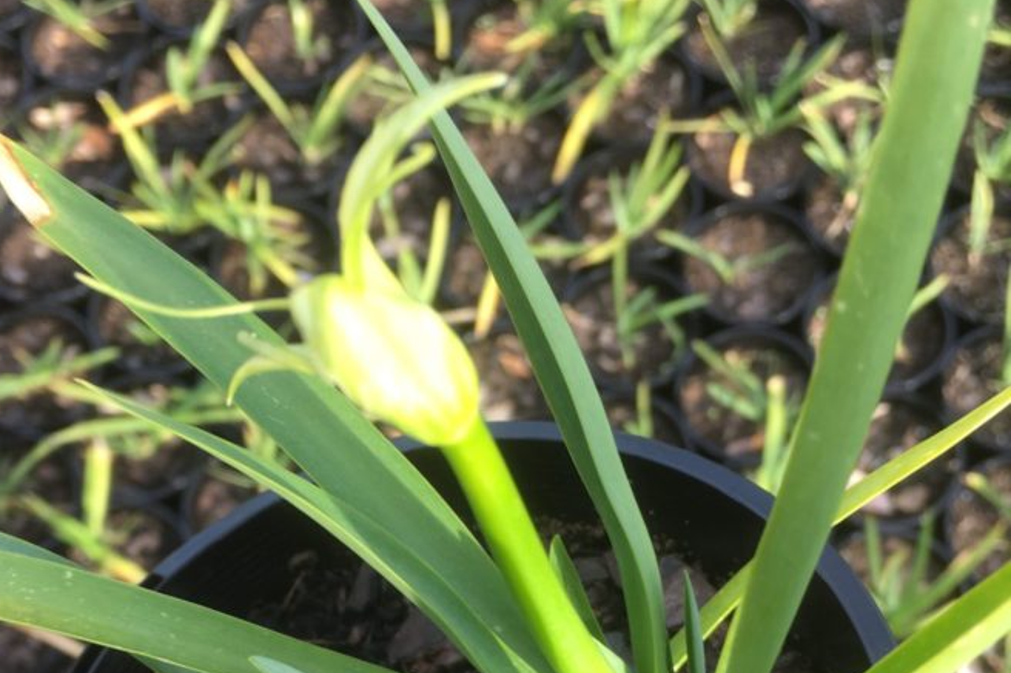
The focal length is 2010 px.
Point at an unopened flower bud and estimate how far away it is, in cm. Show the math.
Location: (390, 358)
Edges: (302, 287), (472, 422)
Apparent size = sqrt((472 - 302)^2 + (422 - 287)^2) = 217 px
True size: about 2.4 cm
Distance from the camera = focal length * true size / apparent size = 2010 * 2.4 / 217 = 22.2 cm
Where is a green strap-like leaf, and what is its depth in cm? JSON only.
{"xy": [552, 371], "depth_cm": 28.4}
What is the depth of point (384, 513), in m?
0.29
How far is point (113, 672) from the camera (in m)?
0.35
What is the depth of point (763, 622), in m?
0.27
